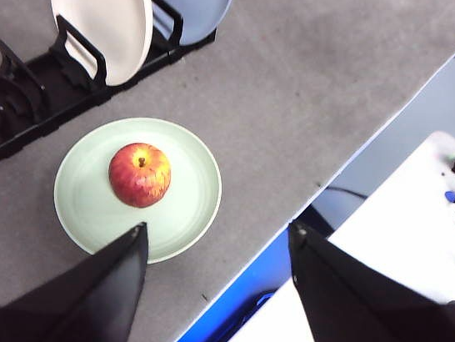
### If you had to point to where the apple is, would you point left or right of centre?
Left.

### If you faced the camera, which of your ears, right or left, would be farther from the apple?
Left.

